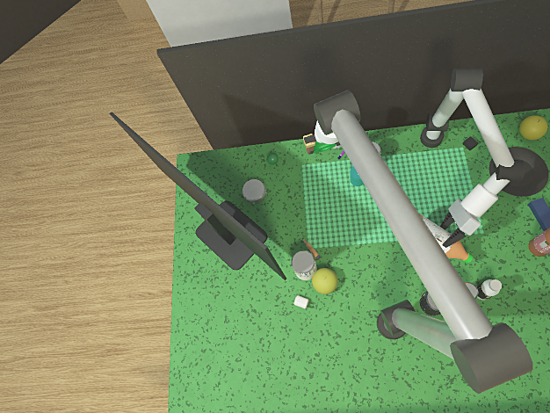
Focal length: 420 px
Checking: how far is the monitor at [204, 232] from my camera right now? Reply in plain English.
It's 4.8 ft away.
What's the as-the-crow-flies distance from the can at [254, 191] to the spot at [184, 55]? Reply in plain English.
Close to 1.9 ft.
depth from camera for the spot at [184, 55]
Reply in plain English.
The depth is 5.1 ft.
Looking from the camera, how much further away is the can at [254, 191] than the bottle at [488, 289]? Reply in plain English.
It's 1.0 ft deeper.
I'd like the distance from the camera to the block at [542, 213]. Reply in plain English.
4.3 ft, roughly.
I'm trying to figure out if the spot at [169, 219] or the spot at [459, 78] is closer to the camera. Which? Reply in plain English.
The spot at [459, 78], it seems.
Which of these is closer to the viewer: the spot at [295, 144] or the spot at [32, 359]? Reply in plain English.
The spot at [295, 144] is closer to the camera.
